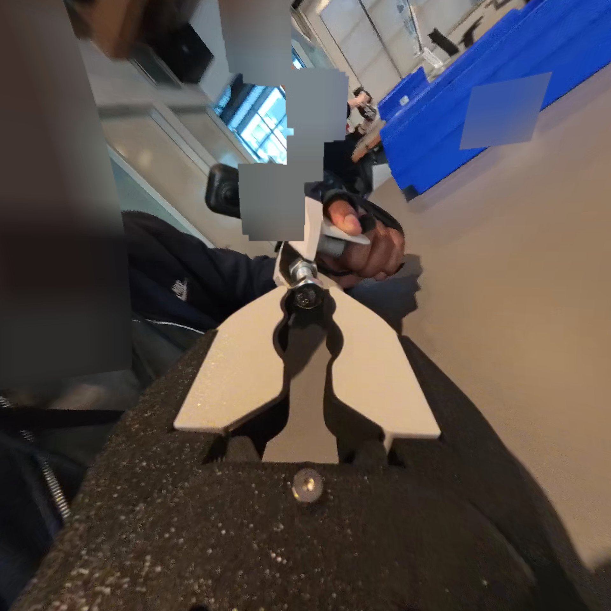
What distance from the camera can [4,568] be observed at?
16.0cm

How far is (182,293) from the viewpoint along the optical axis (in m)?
0.38

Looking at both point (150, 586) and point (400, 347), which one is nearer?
point (150, 586)

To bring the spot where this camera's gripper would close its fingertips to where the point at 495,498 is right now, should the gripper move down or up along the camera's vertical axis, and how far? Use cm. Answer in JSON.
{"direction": "down", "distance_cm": 4.8}

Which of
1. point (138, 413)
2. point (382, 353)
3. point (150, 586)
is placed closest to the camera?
point (150, 586)

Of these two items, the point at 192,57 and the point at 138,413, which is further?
the point at 192,57

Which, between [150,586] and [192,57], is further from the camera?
[192,57]

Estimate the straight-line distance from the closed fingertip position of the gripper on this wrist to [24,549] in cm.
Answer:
25.1

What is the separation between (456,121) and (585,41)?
0.436 feet

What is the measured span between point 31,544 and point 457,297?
0.35 metres

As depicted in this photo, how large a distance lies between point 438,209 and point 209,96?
4688 mm

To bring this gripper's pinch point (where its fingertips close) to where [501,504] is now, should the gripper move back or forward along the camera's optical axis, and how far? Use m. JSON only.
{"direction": "back", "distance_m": 0.093}

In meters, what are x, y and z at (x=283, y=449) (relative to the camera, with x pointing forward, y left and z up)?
(0.229, 0.020, -0.129)

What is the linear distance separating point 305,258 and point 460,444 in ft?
0.37

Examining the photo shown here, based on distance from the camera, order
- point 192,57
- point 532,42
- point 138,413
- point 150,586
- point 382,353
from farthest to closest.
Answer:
point 192,57 > point 532,42 > point 382,353 > point 138,413 > point 150,586

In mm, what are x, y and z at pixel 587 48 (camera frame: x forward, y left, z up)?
(292, -321, 293)

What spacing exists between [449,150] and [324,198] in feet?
0.97

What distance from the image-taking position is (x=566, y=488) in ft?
0.34

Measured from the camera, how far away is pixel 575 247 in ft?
0.56

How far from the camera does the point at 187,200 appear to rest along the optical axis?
264.0 centimetres

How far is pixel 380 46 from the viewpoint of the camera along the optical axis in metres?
4.71

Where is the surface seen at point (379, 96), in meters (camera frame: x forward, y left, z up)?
(4.906, -1.410, 3.992)

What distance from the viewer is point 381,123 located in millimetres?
1727

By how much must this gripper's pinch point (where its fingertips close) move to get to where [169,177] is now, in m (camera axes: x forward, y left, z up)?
(2.448, 1.374, 1.284)

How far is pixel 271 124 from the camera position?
15.377 ft

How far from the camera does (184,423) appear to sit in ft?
0.21

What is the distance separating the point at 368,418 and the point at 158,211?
9.267ft
